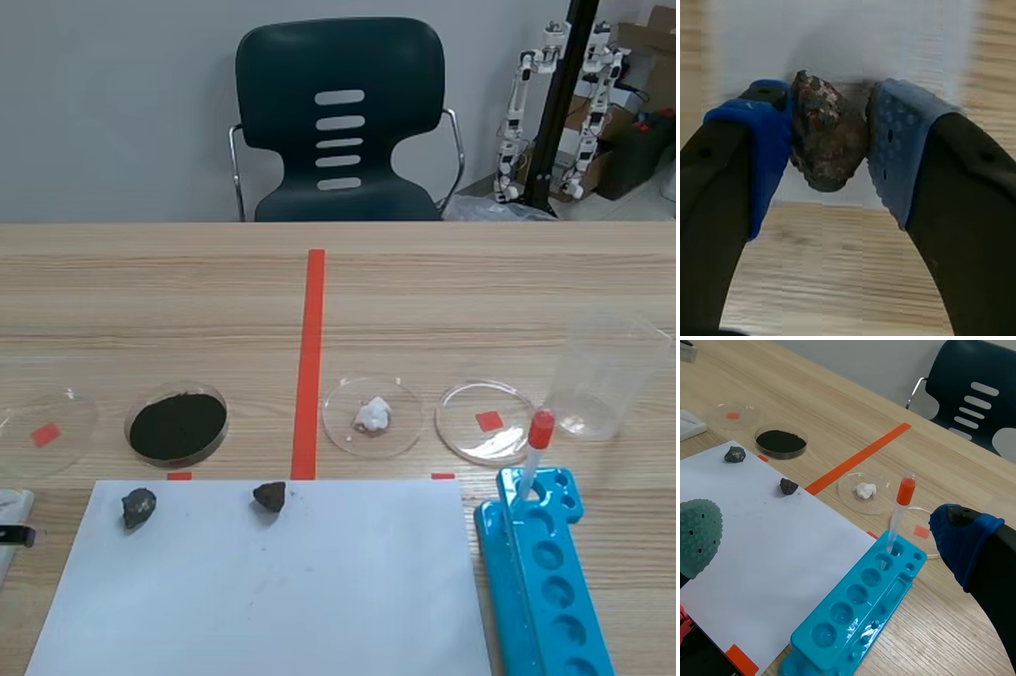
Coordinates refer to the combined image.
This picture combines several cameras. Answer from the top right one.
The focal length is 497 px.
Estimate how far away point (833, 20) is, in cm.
11.8
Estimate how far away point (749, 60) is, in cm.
12.6
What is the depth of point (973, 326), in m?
0.10
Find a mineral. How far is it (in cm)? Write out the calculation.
Position in the image: (824, 137)
Endpoints: (792, 129), (868, 135)
Span in the image = sqrt((868 - 792)^2 + (135 - 129)^2) = 76 px
Real span: about 2.1 cm
Depth = focal length * real span / span in the image = 497 * 2.1 / 76 = 13.7 cm
